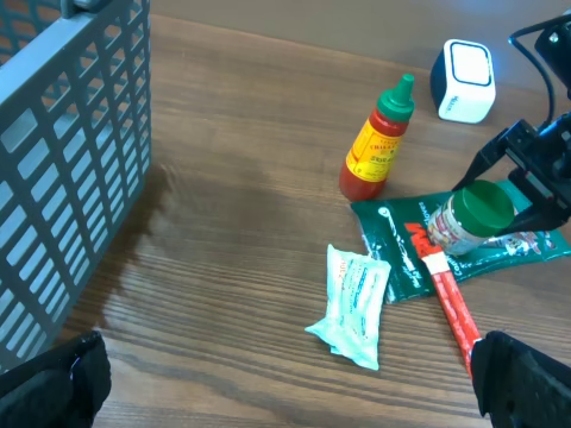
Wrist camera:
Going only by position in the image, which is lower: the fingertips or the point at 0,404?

In the image, the point at 0,404 appears lower than the fingertips.

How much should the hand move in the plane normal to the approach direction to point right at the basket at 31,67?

The sideways and vertical offset from the gripper's axis to the basket at 31,67 is 12.9 centimetres to the left and 5.5 centimetres up.

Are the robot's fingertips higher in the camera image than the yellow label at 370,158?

No.

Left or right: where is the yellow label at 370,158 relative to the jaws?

Easy: right.

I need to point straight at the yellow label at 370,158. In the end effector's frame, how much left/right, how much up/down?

The gripper should go 8.9 centimetres to the right and 7.3 centimetres down.

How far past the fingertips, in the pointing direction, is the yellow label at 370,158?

38.1 centimetres from the fingertips.

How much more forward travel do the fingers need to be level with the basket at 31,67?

12.9 centimetres in the pointing direction.

